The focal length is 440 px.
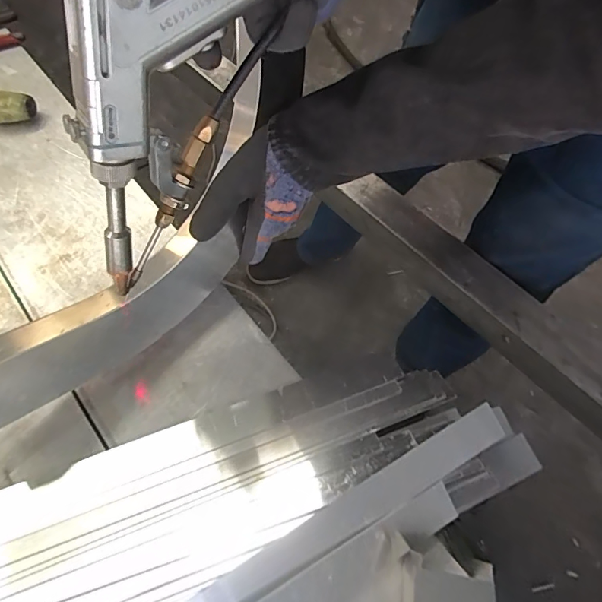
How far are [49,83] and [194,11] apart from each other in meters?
0.37

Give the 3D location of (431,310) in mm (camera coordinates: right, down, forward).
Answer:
(235, 6, 837)

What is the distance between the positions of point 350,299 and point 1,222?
0.86 metres

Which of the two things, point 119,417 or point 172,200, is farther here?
point 119,417

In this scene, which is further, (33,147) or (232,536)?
(33,147)

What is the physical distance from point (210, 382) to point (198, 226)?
0.13m

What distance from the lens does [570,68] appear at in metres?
0.23

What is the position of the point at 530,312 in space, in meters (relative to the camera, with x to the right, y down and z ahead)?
(0.277, 0.006, 0.569)

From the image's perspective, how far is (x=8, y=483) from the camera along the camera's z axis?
33.3 cm

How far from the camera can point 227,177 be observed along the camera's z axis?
1.103 ft

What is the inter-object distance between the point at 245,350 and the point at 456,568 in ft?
0.71

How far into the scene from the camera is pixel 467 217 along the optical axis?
50.05 inches

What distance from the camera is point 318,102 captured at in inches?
12.14

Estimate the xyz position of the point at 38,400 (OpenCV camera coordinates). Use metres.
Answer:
(-0.187, 0.067, 0.311)

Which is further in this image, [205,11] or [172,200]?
[172,200]

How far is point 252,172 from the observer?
32.9cm

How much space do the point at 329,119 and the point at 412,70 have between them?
6.4 centimetres

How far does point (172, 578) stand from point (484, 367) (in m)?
0.91

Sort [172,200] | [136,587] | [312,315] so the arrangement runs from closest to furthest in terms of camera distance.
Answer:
[172,200], [136,587], [312,315]

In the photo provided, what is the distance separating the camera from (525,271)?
56.3 cm

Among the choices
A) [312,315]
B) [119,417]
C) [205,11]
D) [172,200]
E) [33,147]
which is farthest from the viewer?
[312,315]

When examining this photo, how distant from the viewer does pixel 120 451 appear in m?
0.35

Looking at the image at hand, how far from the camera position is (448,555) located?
36.1 cm
